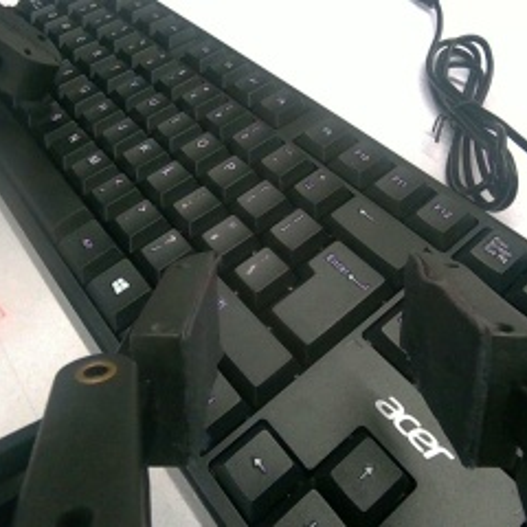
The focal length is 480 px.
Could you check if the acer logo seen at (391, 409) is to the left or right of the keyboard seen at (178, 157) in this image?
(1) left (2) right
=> 2
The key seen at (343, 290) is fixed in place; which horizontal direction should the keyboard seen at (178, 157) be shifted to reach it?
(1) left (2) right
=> 2
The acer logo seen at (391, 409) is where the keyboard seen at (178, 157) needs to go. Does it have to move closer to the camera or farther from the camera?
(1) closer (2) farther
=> 1
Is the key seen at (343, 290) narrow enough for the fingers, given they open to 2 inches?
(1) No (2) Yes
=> 2
